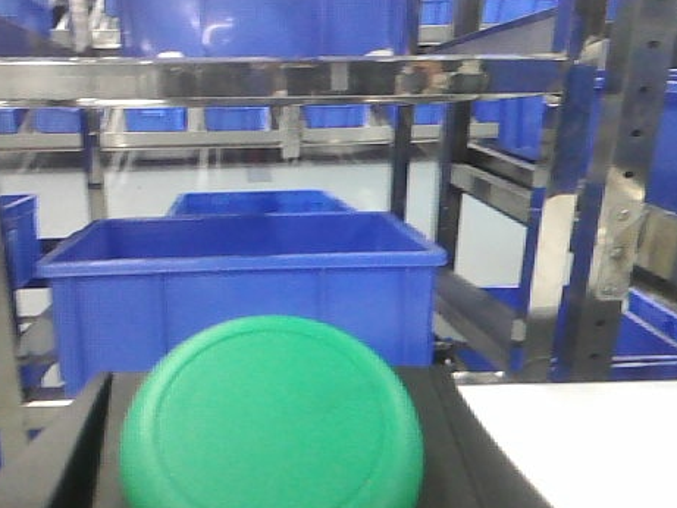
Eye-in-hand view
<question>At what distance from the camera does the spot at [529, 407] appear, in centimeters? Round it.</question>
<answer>81cm</answer>
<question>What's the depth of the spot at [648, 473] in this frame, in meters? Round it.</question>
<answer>0.72m</answer>
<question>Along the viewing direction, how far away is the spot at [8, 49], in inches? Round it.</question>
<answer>33in</answer>
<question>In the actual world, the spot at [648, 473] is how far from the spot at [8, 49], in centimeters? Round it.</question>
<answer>83cm</answer>
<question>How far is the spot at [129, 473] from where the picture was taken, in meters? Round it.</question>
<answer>0.08m</answer>
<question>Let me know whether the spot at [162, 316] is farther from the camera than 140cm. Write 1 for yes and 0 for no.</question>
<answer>0</answer>
